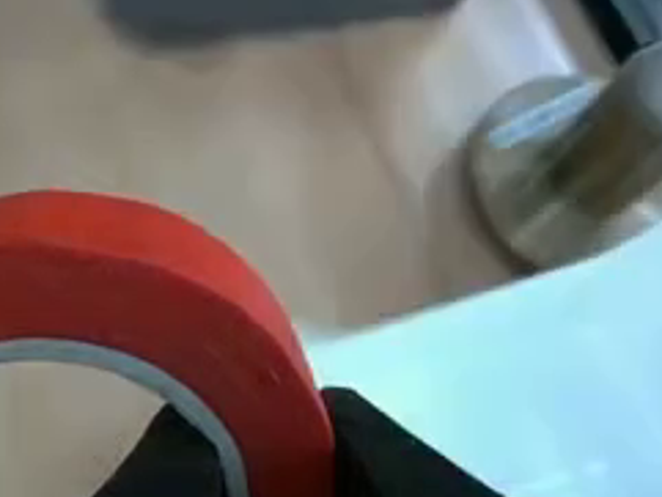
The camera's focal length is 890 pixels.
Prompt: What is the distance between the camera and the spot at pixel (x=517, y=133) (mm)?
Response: About 381 millimeters.

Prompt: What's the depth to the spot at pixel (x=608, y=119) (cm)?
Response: About 33.6 centimeters.

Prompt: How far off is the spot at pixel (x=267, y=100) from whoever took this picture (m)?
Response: About 0.373 meters.

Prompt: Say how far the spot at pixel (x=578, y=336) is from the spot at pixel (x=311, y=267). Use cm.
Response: About 9.7 centimeters.

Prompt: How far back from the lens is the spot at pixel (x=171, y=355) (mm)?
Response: About 88 millimeters.

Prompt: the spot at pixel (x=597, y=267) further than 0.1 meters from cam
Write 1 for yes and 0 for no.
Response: 1

